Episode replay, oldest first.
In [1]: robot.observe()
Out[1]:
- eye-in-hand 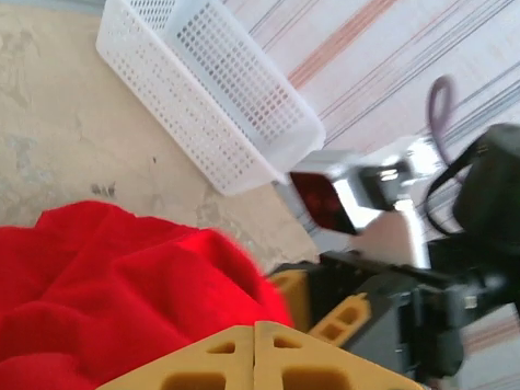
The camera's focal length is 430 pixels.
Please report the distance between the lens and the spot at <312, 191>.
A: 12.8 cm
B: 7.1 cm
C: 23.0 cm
C
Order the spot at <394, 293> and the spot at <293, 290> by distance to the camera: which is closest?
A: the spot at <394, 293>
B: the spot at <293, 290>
A
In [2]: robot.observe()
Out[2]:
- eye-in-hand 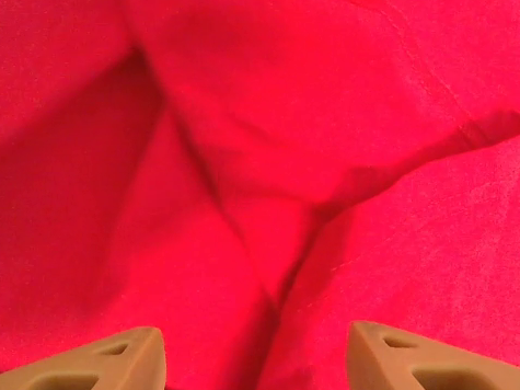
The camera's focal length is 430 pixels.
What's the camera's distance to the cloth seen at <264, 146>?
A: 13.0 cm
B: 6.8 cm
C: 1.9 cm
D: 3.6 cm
A
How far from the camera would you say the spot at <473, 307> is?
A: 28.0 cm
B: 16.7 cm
B
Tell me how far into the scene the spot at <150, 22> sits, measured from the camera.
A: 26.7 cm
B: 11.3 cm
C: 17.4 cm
B
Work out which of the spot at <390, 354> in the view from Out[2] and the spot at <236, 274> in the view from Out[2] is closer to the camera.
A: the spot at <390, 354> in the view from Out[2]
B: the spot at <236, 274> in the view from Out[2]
A
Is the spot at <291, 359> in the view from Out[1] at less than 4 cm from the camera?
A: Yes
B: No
B
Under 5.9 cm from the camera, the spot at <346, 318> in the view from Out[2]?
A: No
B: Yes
A
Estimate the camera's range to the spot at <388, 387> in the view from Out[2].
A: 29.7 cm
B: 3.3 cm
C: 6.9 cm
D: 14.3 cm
C
